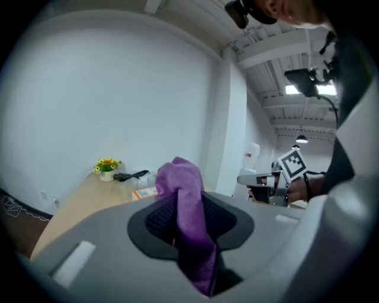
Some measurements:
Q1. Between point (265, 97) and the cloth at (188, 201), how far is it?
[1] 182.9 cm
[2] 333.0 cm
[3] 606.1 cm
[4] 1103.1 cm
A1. 2

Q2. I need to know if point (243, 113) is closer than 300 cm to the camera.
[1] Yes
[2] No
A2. 1

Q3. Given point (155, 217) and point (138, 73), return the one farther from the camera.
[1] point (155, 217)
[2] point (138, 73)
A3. 2

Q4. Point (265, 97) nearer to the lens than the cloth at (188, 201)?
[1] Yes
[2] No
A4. 2

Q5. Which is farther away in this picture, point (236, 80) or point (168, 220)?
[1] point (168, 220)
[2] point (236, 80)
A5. 2

